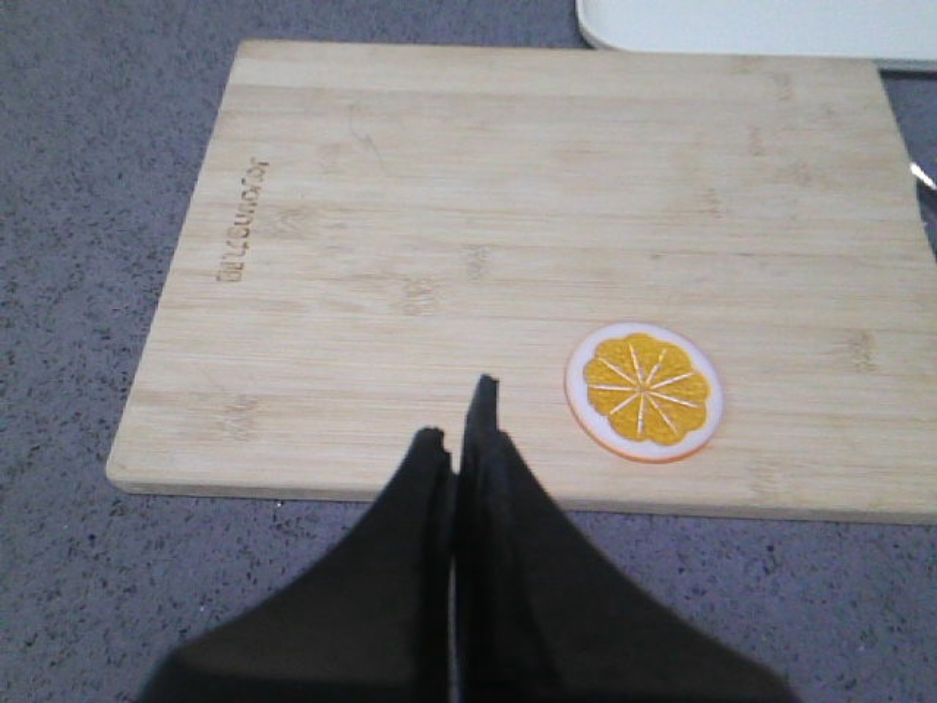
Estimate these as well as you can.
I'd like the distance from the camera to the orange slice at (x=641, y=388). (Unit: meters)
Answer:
0.268 meters
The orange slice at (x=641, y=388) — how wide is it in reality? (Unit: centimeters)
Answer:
5.8 centimeters
